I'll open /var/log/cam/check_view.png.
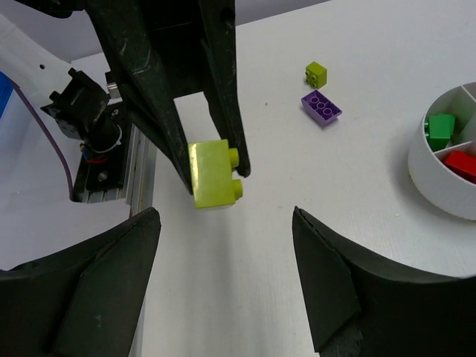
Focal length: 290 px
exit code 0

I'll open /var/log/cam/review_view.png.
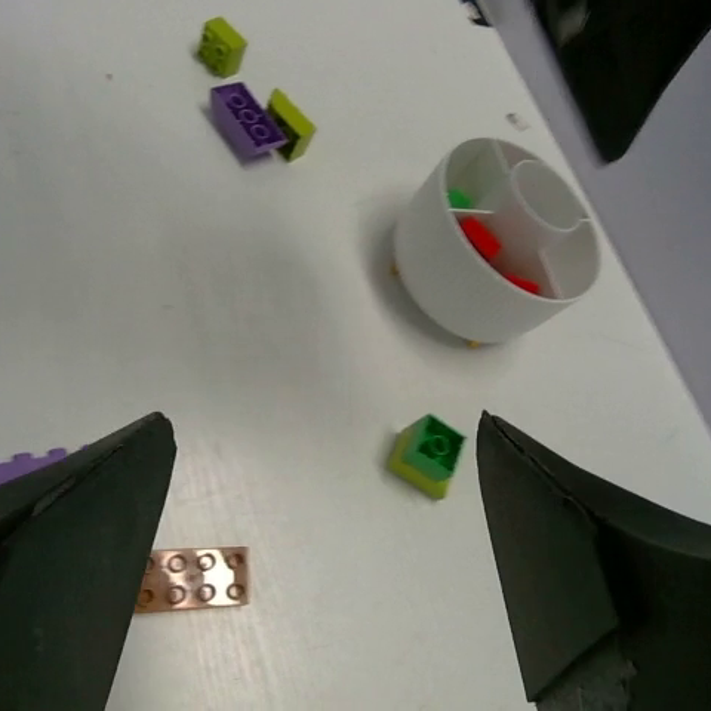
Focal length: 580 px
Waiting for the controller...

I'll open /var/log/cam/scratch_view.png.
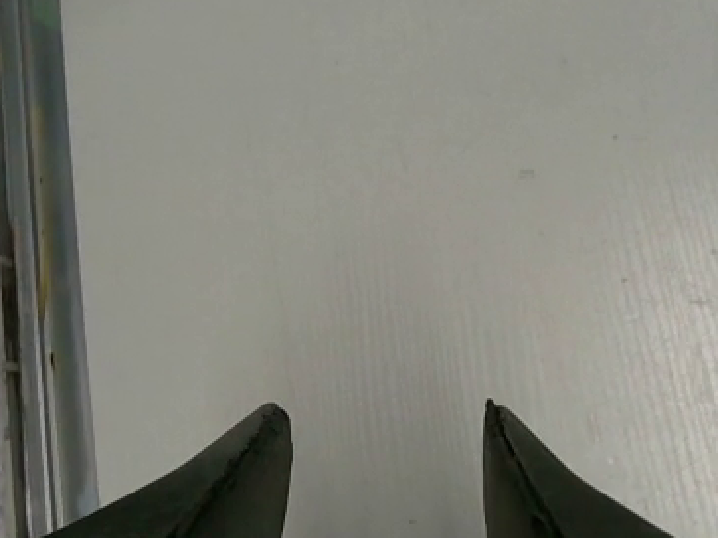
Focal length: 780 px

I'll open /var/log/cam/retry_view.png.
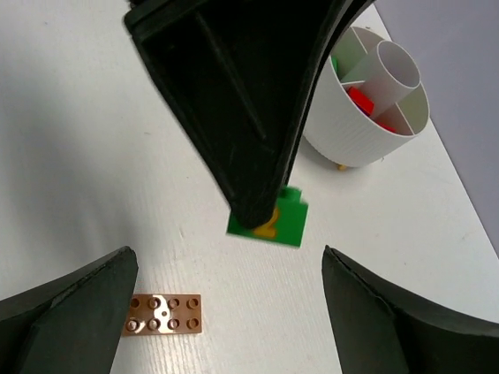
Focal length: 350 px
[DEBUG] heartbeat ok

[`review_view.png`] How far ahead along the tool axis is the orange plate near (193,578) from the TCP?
0.028 m

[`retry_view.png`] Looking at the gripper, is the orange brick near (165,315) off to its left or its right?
left

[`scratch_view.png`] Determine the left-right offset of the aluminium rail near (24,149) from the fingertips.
left 0.186 m

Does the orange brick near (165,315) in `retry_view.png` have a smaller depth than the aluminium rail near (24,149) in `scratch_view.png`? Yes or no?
yes

